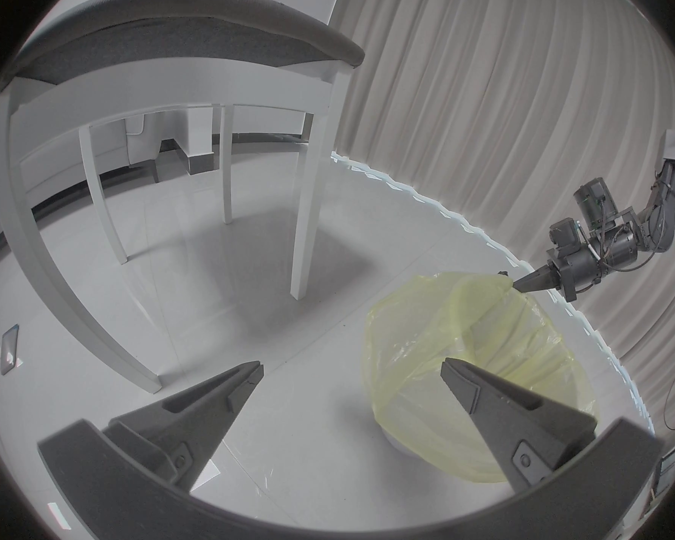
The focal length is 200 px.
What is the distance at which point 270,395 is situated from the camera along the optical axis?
0.910 ft

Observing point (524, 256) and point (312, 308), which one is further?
point (524, 256)

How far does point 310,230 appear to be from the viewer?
1.064 ft

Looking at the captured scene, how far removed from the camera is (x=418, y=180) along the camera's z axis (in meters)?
1.277

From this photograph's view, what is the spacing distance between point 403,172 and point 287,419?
5.043ft

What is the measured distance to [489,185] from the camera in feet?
3.128

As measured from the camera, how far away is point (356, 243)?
0.659 meters

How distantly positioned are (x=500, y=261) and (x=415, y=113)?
3.728 feet

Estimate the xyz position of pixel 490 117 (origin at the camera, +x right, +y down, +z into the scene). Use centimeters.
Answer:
(90.1, -91.3, 76.8)

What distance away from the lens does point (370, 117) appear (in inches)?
50.76

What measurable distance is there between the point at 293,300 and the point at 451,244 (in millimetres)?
805

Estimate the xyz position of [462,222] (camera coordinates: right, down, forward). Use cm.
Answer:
(84.9, -32.8, 116.5)

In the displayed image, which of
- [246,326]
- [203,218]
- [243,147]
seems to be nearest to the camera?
[246,326]

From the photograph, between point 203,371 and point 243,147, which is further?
point 243,147

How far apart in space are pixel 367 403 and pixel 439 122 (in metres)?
1.559

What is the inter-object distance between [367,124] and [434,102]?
54.8 centimetres

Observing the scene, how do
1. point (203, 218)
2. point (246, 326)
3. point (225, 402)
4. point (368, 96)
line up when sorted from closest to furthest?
1. point (225, 402)
2. point (246, 326)
3. point (203, 218)
4. point (368, 96)

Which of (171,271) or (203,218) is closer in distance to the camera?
(171,271)

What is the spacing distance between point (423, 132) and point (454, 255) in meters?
0.946

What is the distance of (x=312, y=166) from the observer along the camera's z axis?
0.250m

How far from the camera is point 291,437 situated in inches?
9.28

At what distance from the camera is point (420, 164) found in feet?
4.055

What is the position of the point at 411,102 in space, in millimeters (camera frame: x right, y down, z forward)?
(524, -1209, 1080)
